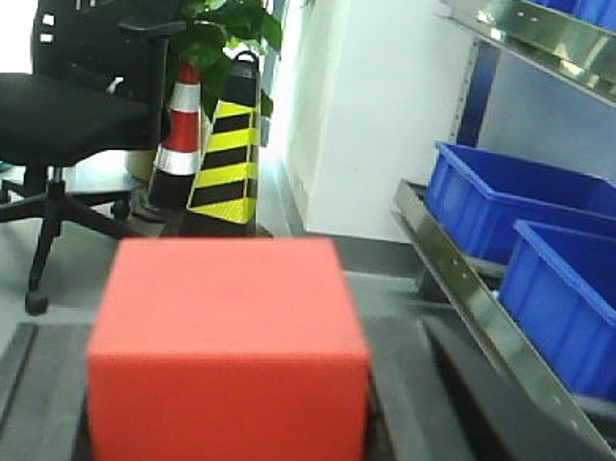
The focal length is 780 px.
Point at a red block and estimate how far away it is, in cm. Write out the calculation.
Pixel: (229, 352)
Opposite edges: (89, 401), (365, 401)
Size in the image = 365 − 89 = 276 px
Physical size ≈ 3.0 cm
Distance from the camera = focal length × physical size ÷ size in the image = 780 × 3.0 ÷ 276 = 8.5 cm
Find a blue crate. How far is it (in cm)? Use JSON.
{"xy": [482, 190], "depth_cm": 164.2}
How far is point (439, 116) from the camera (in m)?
2.146
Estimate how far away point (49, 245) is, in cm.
201.5
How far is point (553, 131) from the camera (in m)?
2.178
